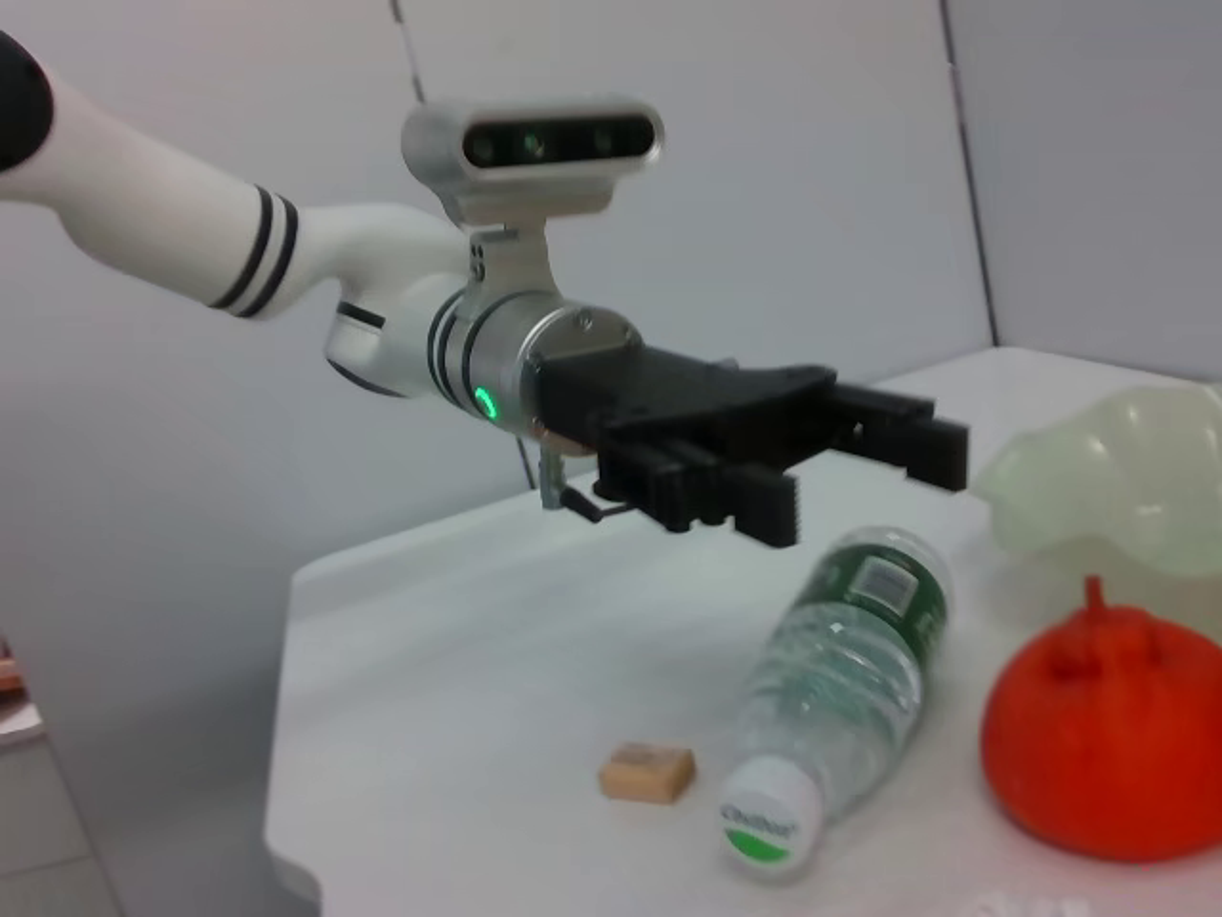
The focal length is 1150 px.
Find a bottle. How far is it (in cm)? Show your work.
Location: (837, 679)
Endpoints: (758, 665), (905, 738)
Apparent size = sqrt((905 - 758)^2 + (738 - 665)^2) = 164 px
Actual size: about 5.6 cm
Depth = focal length * actual size / apparent size = 1150 * 5.6 / 164 = 39.3 cm
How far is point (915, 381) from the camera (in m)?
0.931
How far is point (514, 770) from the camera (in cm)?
49.3
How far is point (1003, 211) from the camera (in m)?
0.906
